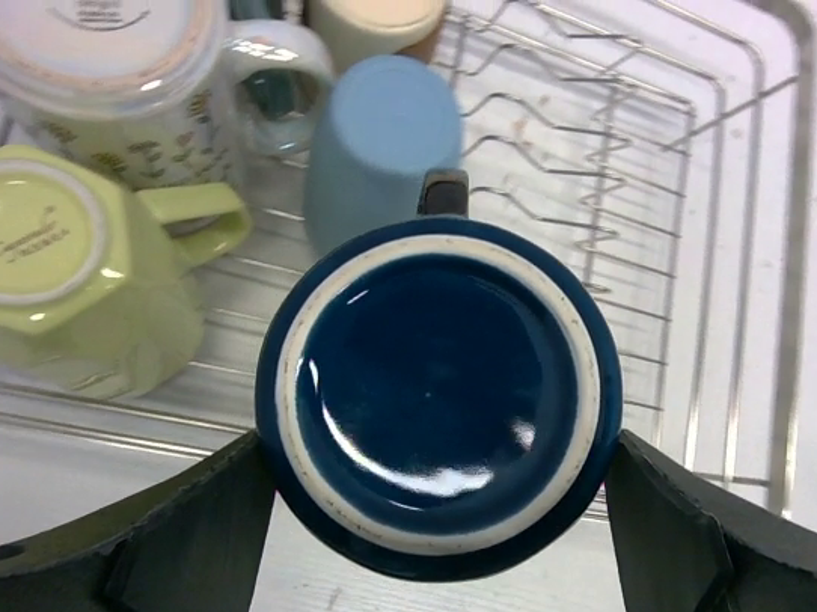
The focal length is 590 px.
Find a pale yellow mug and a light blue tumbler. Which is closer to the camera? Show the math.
Pale yellow mug: pixel (91, 308), depth ≈ 18.7 cm
Light blue tumbler: pixel (389, 127), depth ≈ 22.5 cm
Compare the depths: 18.7 < 22.5
Answer: pale yellow mug
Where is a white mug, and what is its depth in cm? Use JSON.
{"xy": [121, 86], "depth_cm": 19.1}
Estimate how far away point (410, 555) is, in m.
0.127
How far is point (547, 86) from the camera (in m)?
0.407
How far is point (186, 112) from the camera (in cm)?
21.1
